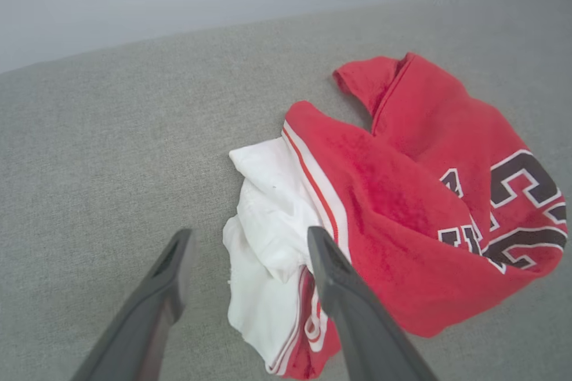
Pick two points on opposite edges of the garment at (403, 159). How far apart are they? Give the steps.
Physical span ≈ 22.9 cm
Opposite edges: (336, 71), (508, 295)
Span in the image = √((508 - 336)² + (295 - 71)²) = 282 px
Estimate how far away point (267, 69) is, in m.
0.313
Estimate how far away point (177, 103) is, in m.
0.295
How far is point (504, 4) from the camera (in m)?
0.380
